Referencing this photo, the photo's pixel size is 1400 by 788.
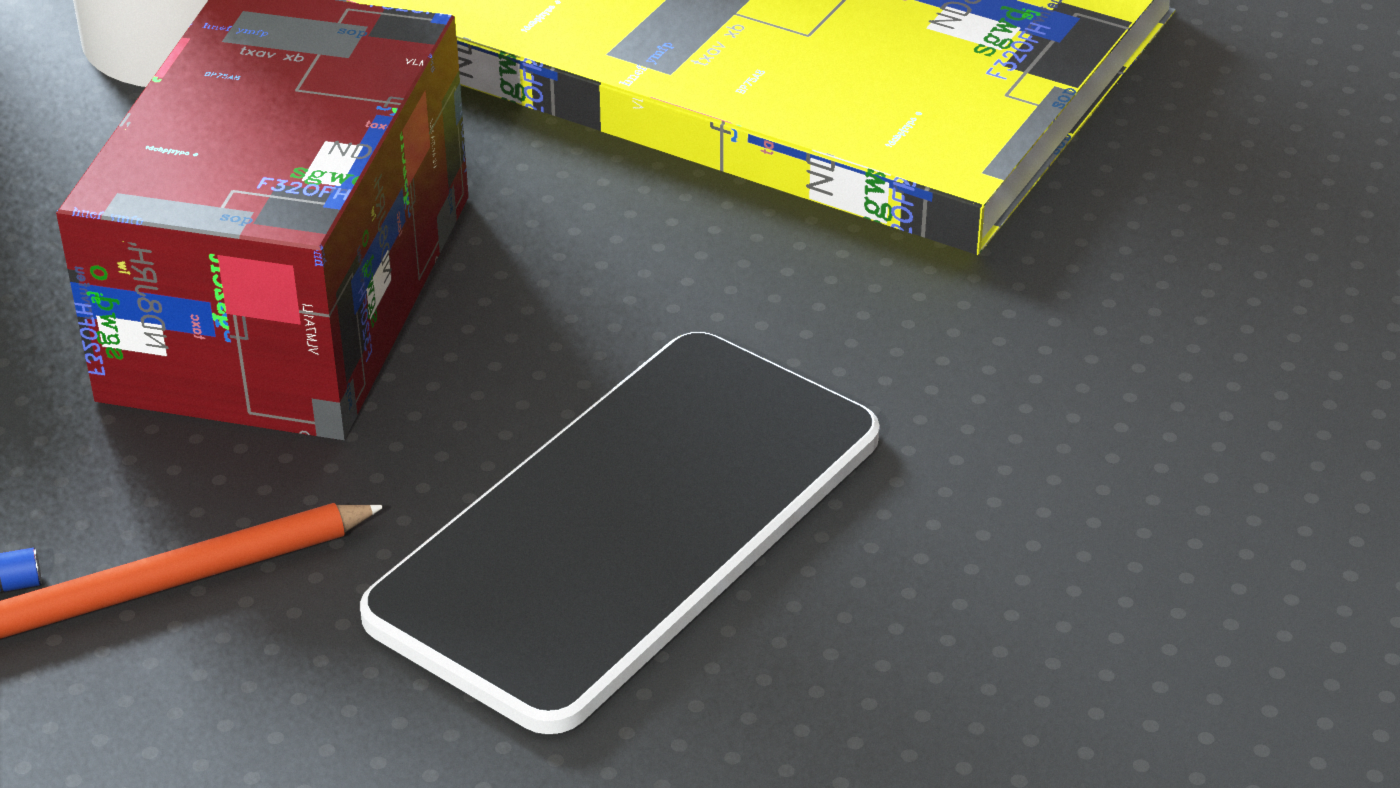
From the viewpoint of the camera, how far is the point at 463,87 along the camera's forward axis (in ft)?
2.901

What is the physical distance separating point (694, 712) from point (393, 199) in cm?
19.0

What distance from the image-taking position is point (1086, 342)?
777 millimetres

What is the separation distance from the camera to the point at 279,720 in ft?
2.166

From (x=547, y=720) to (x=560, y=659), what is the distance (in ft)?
0.066

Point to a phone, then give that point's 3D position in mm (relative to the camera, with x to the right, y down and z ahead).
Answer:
[618,531], at (-22, 38, 702)

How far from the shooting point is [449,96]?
2.611ft

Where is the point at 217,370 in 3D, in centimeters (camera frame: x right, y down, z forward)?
(-13.9, -0.7, 73.6)

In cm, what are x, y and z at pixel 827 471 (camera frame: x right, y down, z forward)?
(3.6, 2.2, 72.1)

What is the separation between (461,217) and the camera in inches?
32.54

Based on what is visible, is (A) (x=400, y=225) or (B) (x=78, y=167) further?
(B) (x=78, y=167)

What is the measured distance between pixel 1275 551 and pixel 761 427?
5.82 inches

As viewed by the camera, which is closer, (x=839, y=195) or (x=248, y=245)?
(x=248, y=245)

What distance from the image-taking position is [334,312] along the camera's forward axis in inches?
28.21

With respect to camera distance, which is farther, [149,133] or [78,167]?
[78,167]

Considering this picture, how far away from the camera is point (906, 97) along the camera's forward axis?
844 mm

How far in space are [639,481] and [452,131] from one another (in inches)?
5.93

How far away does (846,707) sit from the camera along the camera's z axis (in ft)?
2.176
